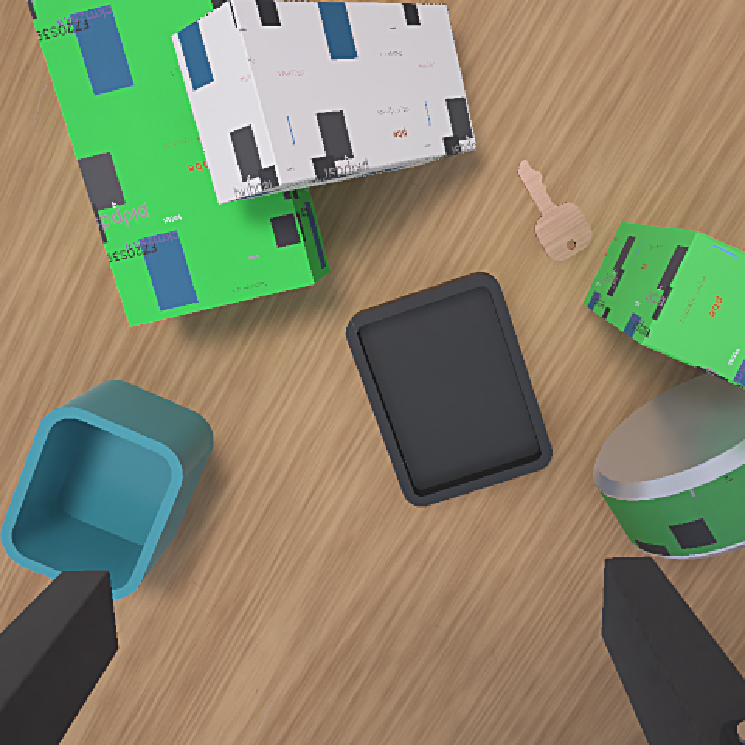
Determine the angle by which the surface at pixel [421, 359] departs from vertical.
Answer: 90 degrees
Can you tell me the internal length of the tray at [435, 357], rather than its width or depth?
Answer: 0.078 meters
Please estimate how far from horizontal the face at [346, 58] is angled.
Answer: 48 degrees
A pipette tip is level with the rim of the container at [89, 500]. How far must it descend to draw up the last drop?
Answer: 0.041 meters
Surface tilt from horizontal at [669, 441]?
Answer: 90 degrees
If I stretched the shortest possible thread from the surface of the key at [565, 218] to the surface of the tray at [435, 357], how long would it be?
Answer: 0.023 meters
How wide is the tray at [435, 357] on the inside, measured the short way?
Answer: 0.057 meters
